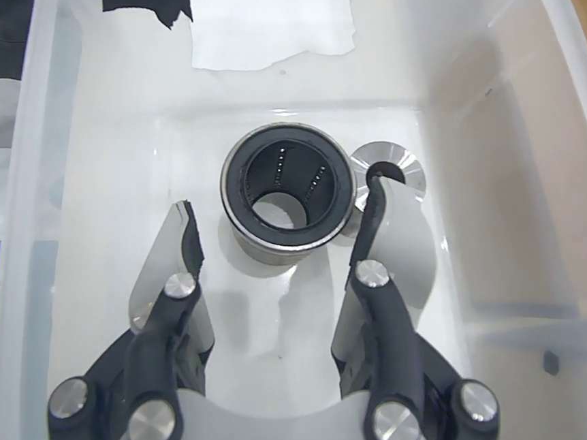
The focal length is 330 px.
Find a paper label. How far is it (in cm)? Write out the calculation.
Position in the image: (273, 23)
Edges: (193, 21), (352, 21)
Span in the image = 352 − 193 = 159 px
Physical span ≈ 7.0 cm
Distance = focal length × physical span ÷ span in the image = 330 × 7.0 ÷ 159 = 14.5 cm
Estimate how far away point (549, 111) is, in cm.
12.3
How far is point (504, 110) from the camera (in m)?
0.146
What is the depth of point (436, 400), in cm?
7.0
